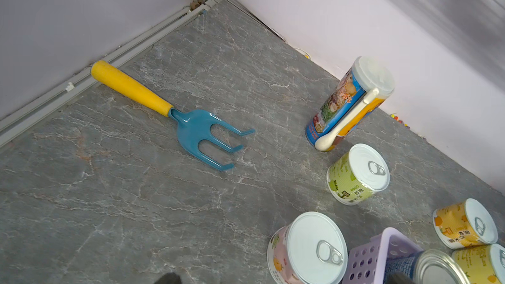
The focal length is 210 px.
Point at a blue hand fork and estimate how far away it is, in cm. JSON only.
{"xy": [195, 121], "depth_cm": 30.2}
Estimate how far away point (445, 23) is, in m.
0.415
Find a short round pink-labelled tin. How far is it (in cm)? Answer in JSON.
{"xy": [308, 247], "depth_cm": 23.2}
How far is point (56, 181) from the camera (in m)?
0.221
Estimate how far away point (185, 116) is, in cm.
29.9
